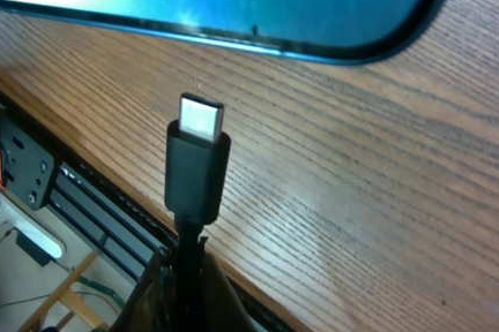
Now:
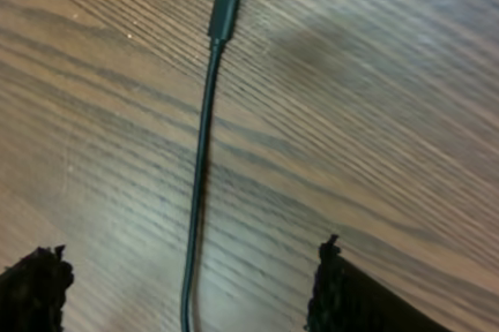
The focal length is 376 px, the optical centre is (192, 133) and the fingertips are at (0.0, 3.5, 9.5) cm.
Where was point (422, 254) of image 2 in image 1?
out of view
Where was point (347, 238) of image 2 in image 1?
[432, 129]
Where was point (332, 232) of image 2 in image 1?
[418, 125]
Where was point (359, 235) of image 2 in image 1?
[443, 127]
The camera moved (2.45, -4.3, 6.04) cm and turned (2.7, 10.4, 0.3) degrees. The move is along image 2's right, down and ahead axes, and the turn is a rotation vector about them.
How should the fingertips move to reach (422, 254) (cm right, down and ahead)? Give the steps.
Match in image 1: out of view, so can't triangulate
Depth ≈ 17.1 cm
Right of the camera ≈ 10.6 cm
Down from the camera ≈ 5.6 cm
From the fingertips = (right, down, depth) - fingertips = (10.6, 5.6, 17.1) - (0.0, 3.5, 9.5) = (10.6, 2.1, 7.6) cm
If I closed now, would that point be between the fingertips? no
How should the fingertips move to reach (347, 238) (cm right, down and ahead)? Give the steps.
Match in image 1: (432, 129)
Lens distortion: small
Without the rotation = (432, 129) rotated by (-2.7, -10.4, -0.3) degrees = (345, 145)
Disparity in y = 145 - 238 = -93 px
Pixels from centre = 145 - 133 = 12 px
Depth = (focal length × move down - pixels from centre × move ahead) / disparity = (376 × (-4.3) - 12 × 6.04) / (-93) = (-1616.8 - 72.48) / (-93) = -1689.28 / (-93) = 18.2 cm
Right of the camera = (x - centre x) × depth / focal length = (347 - 192) × 18.2 / 376 = 7.5 cm
Down from the camera = (y - centre y) × depth / focal length = (238 - 133) × 18.2 / 376 = 5.1 cm
From the fingertips = (right, down, depth) - fingertips = (7.5, 5.1, 18.2) - (0.0, 3.5, 9.5) = (7.5, 1.6, 8.7) cm
If I closed now, would that point be between the fingertips? no
